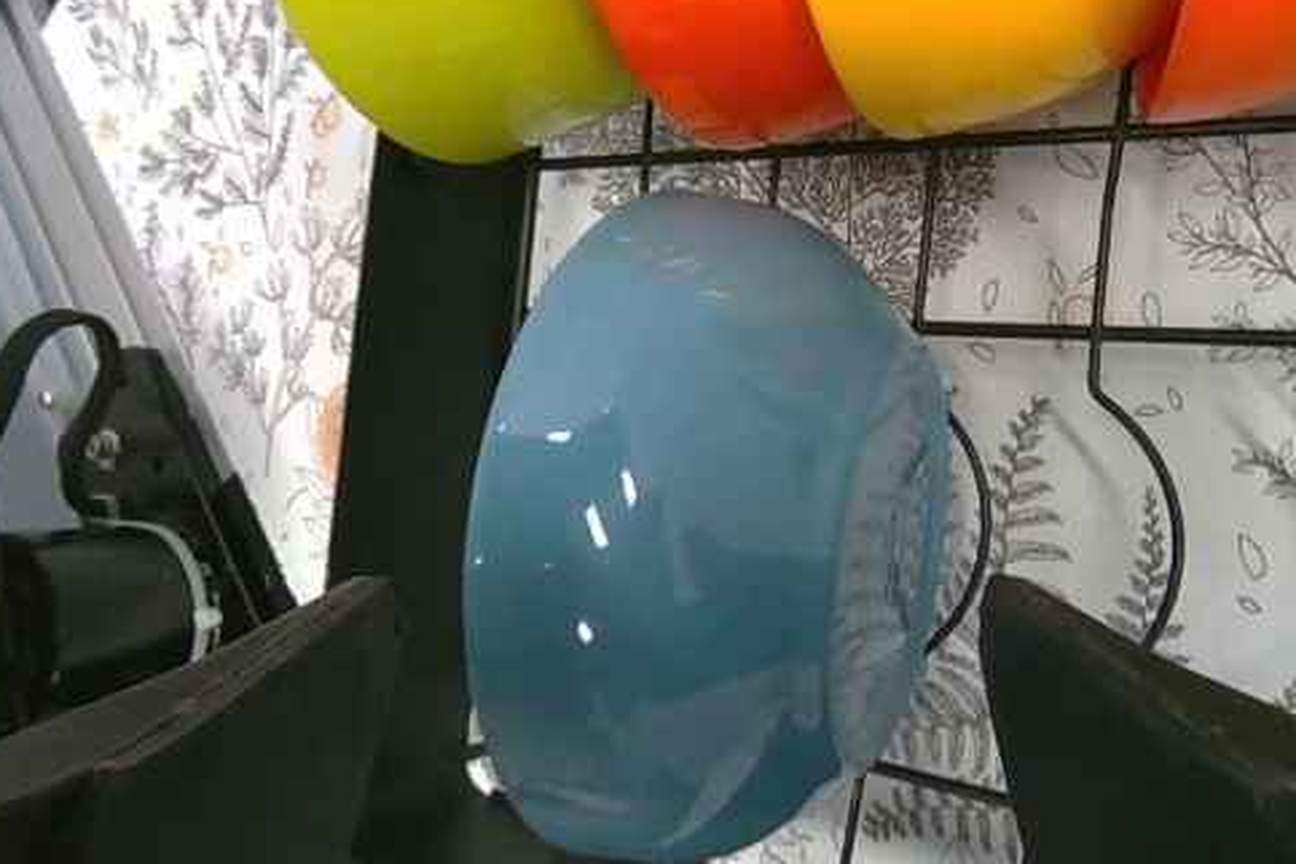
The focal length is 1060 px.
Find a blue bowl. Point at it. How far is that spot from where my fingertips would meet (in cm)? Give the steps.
Where the fingertips would meet: at (686, 604), depth ≈ 14.9 cm
Blue bowl: at (709, 503), depth ≈ 13.8 cm
Forward = object depth − fingertip depth = 13.8 − 14.9 = -1.1 cm
Right of the fingertips ≈ 0.3 cm
Down from the fingertips ≈ -1.5 cm
Straight-line distance = √(forward² + right² + down²) = √((-1.1)² + 0.3² + (-1.5)²) = 1.9 cm
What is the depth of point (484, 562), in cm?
14.4
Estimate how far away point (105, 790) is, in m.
0.077
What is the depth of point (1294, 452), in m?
0.198
